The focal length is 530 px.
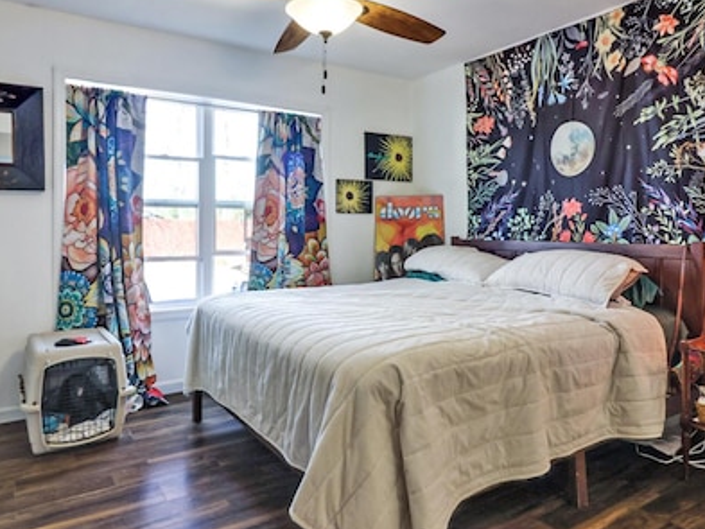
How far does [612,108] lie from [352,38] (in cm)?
176

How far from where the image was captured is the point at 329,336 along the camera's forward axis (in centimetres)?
205

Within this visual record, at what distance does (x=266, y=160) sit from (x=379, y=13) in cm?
190

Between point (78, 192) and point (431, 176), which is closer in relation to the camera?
point (78, 192)

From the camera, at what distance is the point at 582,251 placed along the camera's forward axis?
3.05 m

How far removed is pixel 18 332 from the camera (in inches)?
130

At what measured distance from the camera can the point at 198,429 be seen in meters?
3.14

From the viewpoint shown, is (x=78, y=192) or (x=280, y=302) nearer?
(x=280, y=302)

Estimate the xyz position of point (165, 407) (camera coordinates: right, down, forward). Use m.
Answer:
(-1.18, 0.90, 3.54)

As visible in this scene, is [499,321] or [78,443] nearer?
[499,321]

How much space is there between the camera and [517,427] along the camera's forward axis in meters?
1.97

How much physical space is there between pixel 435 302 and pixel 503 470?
109 centimetres

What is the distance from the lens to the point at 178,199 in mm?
3860

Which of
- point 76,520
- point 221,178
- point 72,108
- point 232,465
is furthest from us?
point 221,178

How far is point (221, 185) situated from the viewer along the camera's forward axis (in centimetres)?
399

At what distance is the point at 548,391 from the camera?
2.08m

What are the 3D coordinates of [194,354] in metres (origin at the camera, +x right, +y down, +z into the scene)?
(-0.88, 0.50, 3.09)

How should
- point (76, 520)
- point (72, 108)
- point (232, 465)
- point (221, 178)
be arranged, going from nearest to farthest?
point (76, 520)
point (232, 465)
point (72, 108)
point (221, 178)

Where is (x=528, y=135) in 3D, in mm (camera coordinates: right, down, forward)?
(1245, -916, 3597)

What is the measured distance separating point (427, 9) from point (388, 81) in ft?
4.89

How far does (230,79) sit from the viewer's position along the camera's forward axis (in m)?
3.77

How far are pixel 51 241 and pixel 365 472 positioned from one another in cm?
265

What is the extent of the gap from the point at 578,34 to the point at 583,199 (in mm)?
1060
